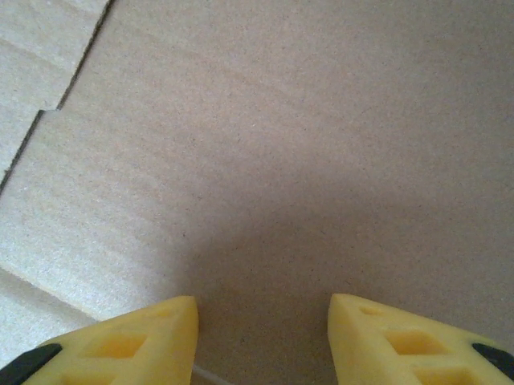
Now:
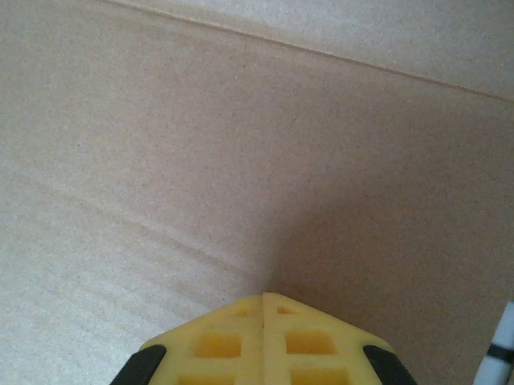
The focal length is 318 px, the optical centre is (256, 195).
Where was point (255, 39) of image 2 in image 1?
out of view
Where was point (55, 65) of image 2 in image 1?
out of view
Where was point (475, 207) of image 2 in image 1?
out of view
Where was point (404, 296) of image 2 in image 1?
out of view
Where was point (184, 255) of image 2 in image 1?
[327, 121]
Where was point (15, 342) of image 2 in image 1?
[97, 199]
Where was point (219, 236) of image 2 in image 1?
[369, 106]
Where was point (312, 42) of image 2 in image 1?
out of view
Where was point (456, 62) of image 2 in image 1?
out of view
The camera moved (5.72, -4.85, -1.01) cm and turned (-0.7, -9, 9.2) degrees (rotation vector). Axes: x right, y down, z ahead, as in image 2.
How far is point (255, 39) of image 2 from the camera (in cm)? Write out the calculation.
In image 1: out of view, so can't triangulate
Estimated depth: about 10.2 cm
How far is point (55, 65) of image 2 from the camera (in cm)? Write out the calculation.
In image 1: out of view, so can't triangulate
Estimated depth: about 11.9 cm
